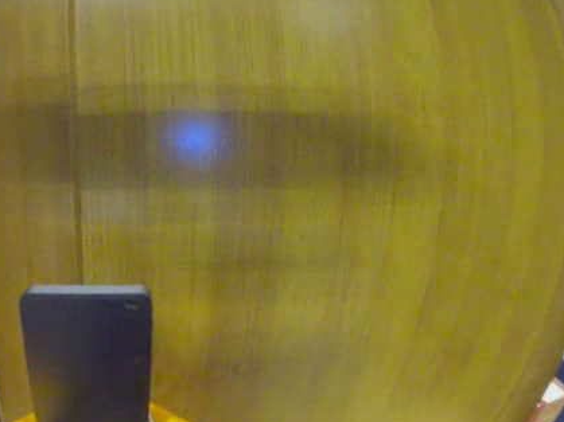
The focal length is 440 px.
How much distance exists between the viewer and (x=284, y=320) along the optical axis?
143 mm

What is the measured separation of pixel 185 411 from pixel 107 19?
15.0 cm

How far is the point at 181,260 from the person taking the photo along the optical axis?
0.415 feet

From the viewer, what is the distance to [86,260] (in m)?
0.118

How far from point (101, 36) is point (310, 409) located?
0.164m

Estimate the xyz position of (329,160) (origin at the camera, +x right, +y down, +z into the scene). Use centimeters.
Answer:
(1.5, -1.7, 13.4)

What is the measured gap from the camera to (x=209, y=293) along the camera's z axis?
5.20 inches

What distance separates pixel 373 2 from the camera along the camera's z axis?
0.422 ft

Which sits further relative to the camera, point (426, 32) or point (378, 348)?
point (378, 348)

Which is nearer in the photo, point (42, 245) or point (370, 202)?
point (42, 245)

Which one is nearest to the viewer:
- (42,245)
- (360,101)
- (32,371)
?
(32,371)

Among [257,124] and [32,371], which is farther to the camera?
[257,124]

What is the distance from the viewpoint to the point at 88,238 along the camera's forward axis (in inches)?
4.58

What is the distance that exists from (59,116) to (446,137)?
127mm

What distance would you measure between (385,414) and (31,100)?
0.193 meters

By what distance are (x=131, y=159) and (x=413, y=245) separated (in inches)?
3.98

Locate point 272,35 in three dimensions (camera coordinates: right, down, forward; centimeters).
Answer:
(0.2, -5.8, 12.1)

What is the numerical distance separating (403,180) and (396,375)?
0.088 meters

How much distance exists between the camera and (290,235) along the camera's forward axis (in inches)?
5.34

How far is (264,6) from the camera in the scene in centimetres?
11.8

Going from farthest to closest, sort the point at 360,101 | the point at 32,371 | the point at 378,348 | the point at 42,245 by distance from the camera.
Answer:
the point at 378,348, the point at 360,101, the point at 42,245, the point at 32,371

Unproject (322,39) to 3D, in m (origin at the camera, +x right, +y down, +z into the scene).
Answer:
(0.017, -0.058, 0.126)

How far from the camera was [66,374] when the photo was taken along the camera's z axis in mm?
90
